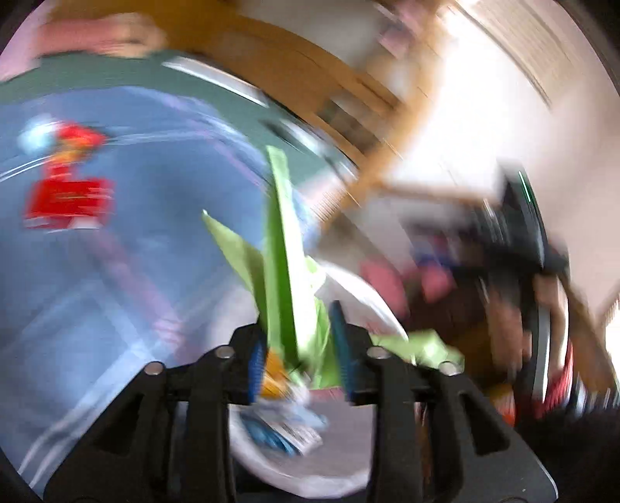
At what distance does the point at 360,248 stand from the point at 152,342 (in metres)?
1.470

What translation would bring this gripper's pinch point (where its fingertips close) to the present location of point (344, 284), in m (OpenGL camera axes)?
(0.059, -0.012, -0.176)

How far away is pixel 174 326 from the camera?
7.46 inches

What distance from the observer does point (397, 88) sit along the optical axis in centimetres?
100.0

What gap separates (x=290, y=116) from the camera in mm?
1193

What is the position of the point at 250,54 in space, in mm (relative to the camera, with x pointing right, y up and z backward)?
(-320, 1268, -1139)

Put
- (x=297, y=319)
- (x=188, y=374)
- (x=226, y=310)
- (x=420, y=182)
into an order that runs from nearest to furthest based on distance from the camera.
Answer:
1. (x=188, y=374)
2. (x=297, y=319)
3. (x=226, y=310)
4. (x=420, y=182)

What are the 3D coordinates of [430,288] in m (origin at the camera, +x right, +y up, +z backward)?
(0.818, -0.246, -1.319)

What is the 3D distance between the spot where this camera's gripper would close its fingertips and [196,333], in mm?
129

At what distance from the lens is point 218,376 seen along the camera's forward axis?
6.3cm

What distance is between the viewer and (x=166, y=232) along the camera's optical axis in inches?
9.78

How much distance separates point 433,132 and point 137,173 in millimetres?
1375

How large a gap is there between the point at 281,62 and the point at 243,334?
1.551 m

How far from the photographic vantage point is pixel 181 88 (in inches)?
23.36

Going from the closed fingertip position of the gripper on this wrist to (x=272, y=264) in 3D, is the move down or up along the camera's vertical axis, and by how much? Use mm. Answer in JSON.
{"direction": "up", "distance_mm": 28}

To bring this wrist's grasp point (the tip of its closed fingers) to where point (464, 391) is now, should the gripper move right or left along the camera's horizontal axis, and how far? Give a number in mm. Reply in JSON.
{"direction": "right", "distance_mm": 52}

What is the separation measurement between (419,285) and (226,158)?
1.451 meters

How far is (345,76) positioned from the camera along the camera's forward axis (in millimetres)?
1048

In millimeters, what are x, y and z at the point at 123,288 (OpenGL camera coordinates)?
(-164, -37, -175)

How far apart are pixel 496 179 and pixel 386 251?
0.911 meters

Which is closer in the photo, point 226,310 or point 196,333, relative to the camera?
point 196,333

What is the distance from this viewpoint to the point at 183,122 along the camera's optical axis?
1.432 feet

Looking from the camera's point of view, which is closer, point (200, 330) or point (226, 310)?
point (200, 330)

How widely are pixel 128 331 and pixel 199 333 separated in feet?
0.228

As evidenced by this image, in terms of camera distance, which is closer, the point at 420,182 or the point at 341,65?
the point at 341,65

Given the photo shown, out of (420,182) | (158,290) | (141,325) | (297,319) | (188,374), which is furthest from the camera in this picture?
(420,182)

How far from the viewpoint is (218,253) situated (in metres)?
0.283
